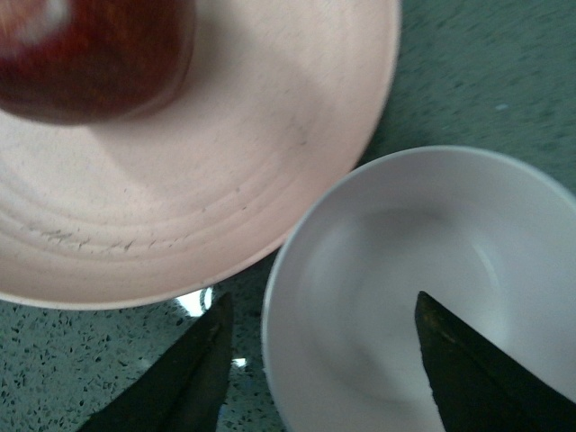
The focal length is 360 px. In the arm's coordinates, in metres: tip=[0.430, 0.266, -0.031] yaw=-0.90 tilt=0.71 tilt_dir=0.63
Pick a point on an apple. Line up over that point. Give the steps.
Apple: at (83, 62)
Spot straight below the gripper: (303, 296)
Gap right in the picture ~ -0.064 m
Gap up in the picture ~ 0.061 m
Picture right, in the arm's axes = (cos(yaw), sin(yaw)) = (cos(-0.90), sin(-0.90)) = (0.622, -0.783)
Picture up, in the arm's axes = (-sin(yaw), cos(yaw)) = (0.783, 0.622)
Move = gap right * picture right + gap up * picture up = -0.064 * (0.622, -0.783) + 0.061 * (0.783, 0.622) = (0.008, 0.088) m
Target = tip + move = (0.430, 0.266) + (0.008, 0.088) = (0.438, 0.354) m
Length of the move = sqrt(0.008**2 + 0.088**2) = 0.088 m
Lined up before the move (within 0.02 m)? 0.088 >= 0.02, so no
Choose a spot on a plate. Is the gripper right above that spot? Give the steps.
Plate: at (140, 211)
Spot straight below the gripper: (303, 296)
Gap right in the picture ~ -0.069 m
Gap up in the picture ~ 0.033 m
Picture right, in the arm's axes = (cos(yaw), sin(yaw)) = (cos(-0.90), sin(-0.90)) = (0.622, -0.783)
Picture up, in the arm's axes = (-sin(yaw), cos(yaw)) = (0.783, 0.622)
Move = gap right * picture right + gap up * picture up = -0.069 * (0.622, -0.783) + 0.033 * (0.783, 0.622) = (-0.017, 0.075) m
Target = tip + move = (0.430, 0.266) + (-0.017, 0.075) = (0.413, 0.341) m
Length of the move = sqrt((-0.017)**2 + 0.075**2) = 0.077 m
Lined up (within 0.02 m)? 0.077 >= 0.02, so no
